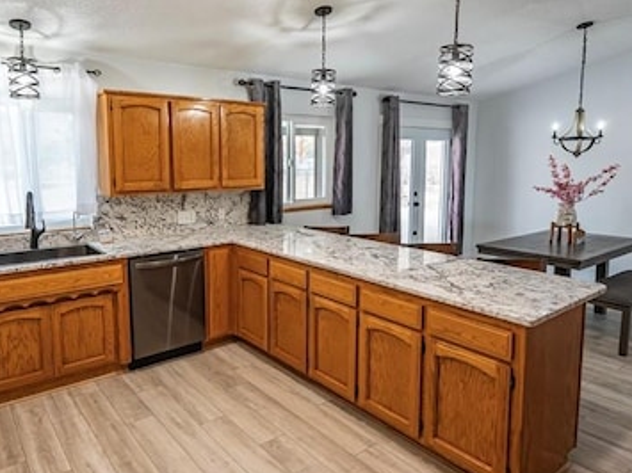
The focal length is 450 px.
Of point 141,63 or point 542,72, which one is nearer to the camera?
point 141,63

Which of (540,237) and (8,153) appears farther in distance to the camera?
(540,237)

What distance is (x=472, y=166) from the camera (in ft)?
23.7

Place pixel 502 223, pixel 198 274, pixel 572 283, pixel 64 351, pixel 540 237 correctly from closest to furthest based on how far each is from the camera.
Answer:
1. pixel 572 283
2. pixel 64 351
3. pixel 198 274
4. pixel 540 237
5. pixel 502 223

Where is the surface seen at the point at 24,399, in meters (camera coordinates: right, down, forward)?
(-1.88, 1.03, 2.81)

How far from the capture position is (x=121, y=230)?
371 centimetres

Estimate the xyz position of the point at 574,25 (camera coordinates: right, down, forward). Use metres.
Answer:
(2.31, -1.92, 4.16)

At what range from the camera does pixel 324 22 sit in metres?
3.28

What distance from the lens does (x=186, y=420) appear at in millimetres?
2675

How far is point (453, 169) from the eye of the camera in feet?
22.2

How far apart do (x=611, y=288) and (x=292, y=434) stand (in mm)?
3062

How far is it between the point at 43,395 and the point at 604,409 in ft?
11.6

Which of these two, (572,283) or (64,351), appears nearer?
(572,283)

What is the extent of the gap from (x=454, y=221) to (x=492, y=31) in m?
3.30

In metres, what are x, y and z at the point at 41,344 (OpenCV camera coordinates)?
(-1.77, 0.68, 2.80)

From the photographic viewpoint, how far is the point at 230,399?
2925 millimetres

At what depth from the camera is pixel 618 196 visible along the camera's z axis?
5.73m

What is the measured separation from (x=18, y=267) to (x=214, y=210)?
1883 millimetres

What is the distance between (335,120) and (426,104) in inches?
70.4

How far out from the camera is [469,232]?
24.2ft

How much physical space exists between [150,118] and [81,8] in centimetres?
95

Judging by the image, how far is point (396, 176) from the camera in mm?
5805

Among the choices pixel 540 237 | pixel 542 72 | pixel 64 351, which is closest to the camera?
pixel 64 351
